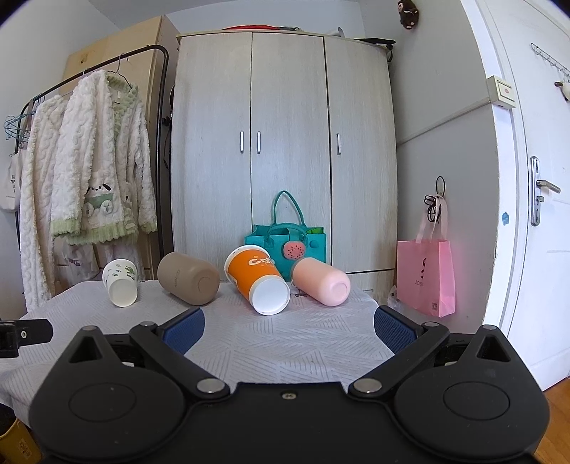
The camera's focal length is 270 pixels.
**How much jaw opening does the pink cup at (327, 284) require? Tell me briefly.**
Probably around 2.2 inches.

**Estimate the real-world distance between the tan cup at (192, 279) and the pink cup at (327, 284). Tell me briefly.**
It comes to 8.0 inches.

